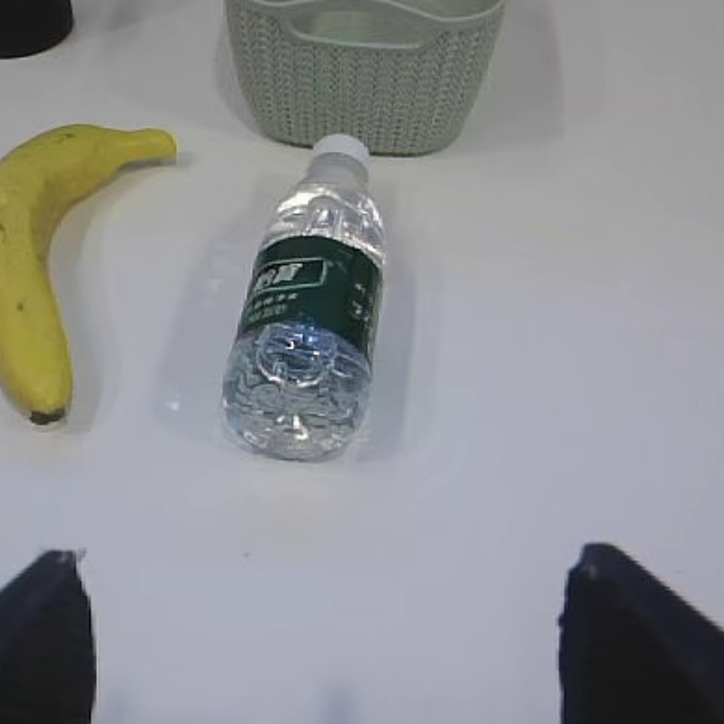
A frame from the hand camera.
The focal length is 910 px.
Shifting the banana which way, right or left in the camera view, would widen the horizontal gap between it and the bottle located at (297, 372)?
left
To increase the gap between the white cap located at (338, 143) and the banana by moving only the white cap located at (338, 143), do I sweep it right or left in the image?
right
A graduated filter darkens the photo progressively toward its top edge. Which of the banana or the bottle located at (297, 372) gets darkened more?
the banana
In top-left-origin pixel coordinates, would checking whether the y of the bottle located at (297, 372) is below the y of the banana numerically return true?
no
